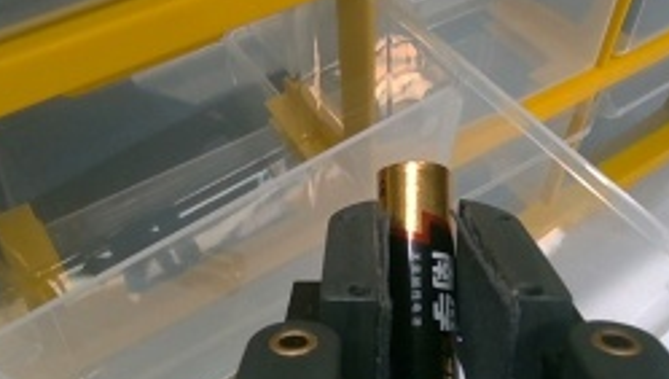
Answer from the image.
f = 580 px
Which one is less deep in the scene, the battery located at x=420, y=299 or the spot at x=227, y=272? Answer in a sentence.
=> Of the battery located at x=420, y=299 and the spot at x=227, y=272, the camera is closer to the battery located at x=420, y=299.
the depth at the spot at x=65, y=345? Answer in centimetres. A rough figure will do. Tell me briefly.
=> The spot at x=65, y=345 is at a depth of 11 cm.
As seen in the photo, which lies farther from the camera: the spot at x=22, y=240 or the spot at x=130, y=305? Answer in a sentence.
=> Between the spot at x=130, y=305 and the spot at x=22, y=240, the one that lies farther from the camera is the spot at x=22, y=240.
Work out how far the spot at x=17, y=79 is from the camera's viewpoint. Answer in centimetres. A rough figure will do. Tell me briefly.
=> The camera depth at the spot at x=17, y=79 is 11 cm.
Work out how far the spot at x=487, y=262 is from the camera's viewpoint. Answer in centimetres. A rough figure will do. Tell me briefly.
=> The spot at x=487, y=262 sits 8 cm from the camera.
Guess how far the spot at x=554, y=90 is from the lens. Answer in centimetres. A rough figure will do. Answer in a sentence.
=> As far as I can tell, the spot at x=554, y=90 is 24 cm from the camera.
